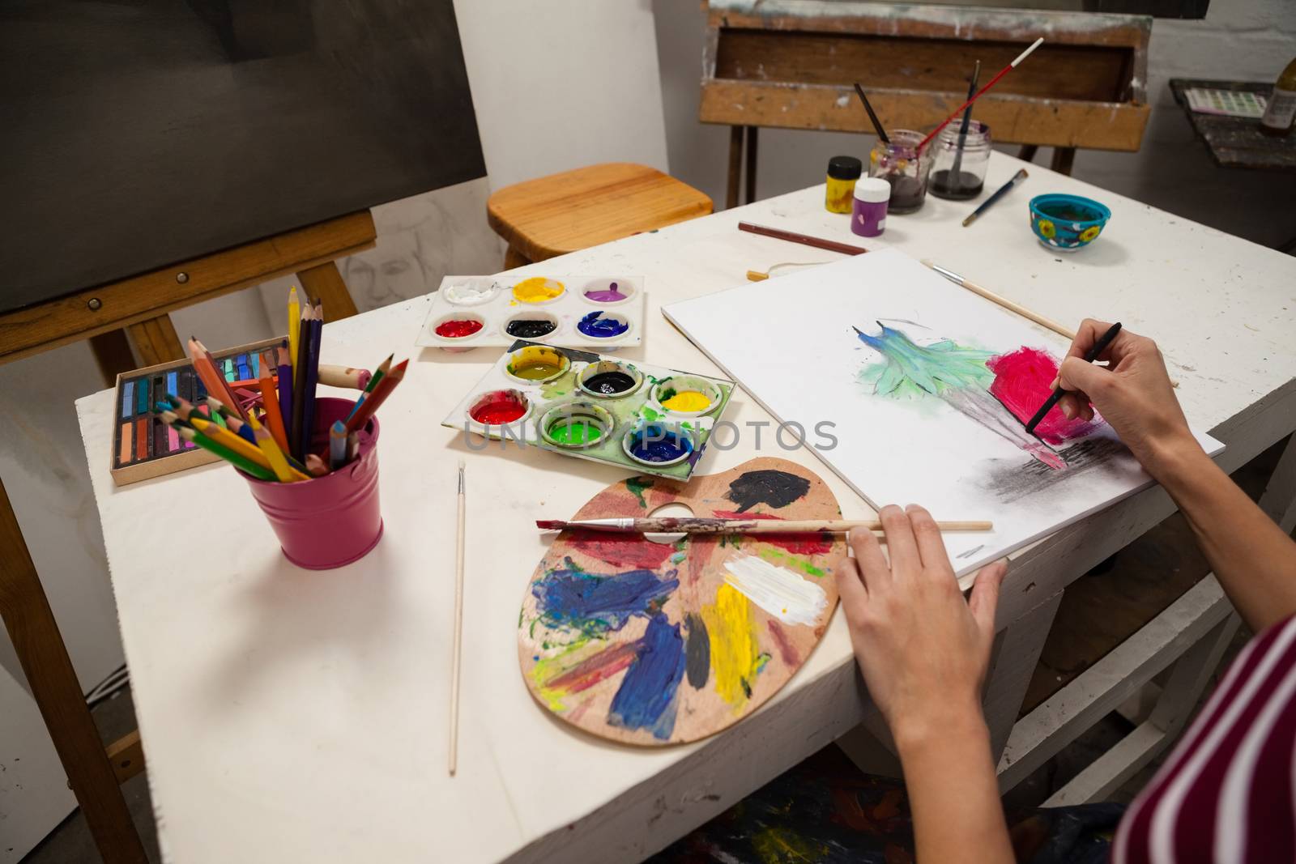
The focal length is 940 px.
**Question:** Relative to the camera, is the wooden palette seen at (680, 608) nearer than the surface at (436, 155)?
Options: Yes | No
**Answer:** Yes

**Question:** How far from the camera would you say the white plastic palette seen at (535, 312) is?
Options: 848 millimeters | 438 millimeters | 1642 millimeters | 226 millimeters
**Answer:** 848 millimeters

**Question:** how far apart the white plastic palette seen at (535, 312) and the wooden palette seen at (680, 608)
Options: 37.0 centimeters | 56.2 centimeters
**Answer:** 37.0 centimeters

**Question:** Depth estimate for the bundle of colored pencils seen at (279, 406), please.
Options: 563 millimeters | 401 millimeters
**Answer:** 563 millimeters

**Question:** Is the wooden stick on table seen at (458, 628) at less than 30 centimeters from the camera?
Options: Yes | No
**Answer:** No

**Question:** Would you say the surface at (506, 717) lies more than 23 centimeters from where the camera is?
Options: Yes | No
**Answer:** Yes

